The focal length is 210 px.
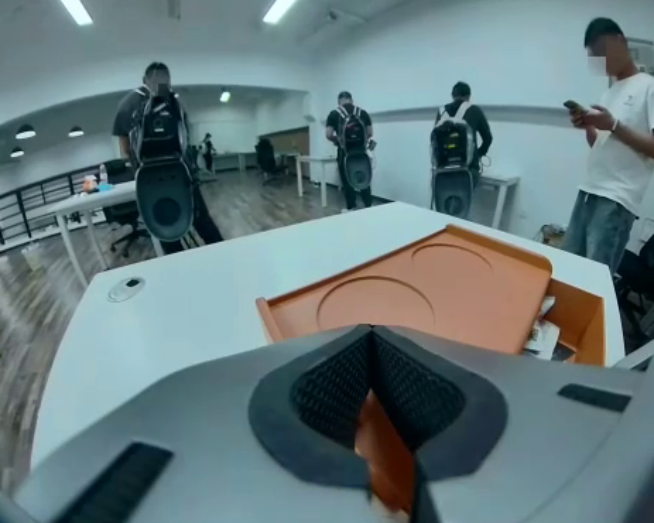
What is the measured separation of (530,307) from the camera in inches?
4.78

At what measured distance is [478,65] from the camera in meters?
1.243

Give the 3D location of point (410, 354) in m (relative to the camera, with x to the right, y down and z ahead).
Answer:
(0.031, 0.037, 0.078)

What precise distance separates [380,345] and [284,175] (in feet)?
17.850

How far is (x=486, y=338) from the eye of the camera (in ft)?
0.366

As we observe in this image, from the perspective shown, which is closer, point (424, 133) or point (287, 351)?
point (287, 351)

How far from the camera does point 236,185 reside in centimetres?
472.2

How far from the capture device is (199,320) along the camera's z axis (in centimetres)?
24.6

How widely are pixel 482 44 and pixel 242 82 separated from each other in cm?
381.6

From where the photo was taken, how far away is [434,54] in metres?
1.541

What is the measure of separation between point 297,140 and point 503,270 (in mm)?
5328

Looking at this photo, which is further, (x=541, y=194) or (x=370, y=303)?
(x=541, y=194)

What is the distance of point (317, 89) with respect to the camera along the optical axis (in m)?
3.539

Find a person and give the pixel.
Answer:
(620, 147)

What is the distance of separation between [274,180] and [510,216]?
15.862 ft

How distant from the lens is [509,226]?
1721 millimetres

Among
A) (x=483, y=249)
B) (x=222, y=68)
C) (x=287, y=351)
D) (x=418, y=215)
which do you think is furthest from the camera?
(x=222, y=68)

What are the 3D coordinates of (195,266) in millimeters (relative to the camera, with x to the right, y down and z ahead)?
(-222, 14, 349)
